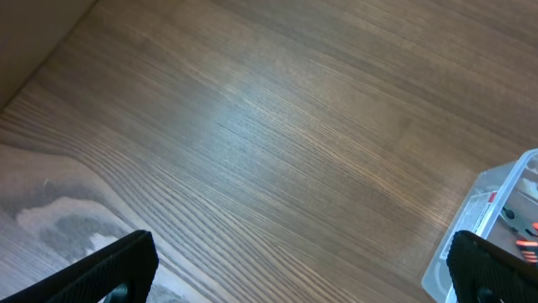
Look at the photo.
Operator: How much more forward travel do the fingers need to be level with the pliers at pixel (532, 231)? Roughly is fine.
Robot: 21 cm
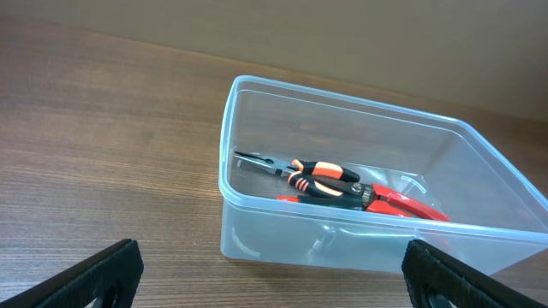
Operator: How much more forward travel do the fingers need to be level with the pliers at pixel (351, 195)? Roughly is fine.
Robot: 21 cm
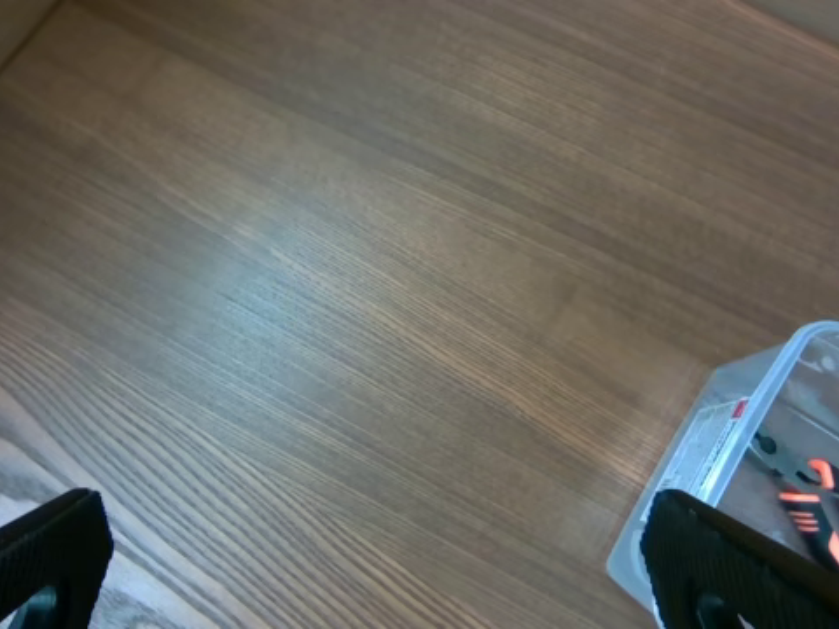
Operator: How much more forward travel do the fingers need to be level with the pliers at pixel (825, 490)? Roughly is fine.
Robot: 21 cm
